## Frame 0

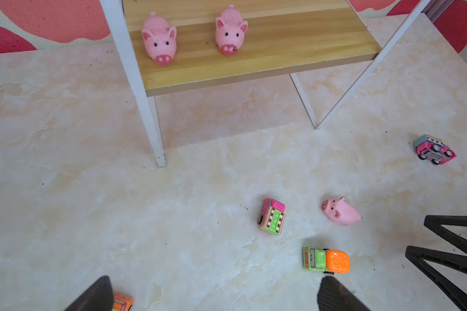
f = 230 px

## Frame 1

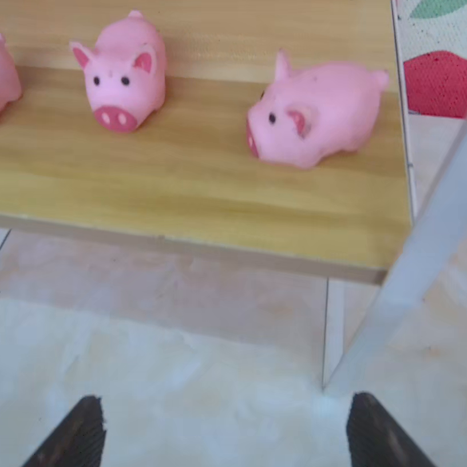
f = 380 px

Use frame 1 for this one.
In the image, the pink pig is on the right.
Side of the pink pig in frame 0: left.
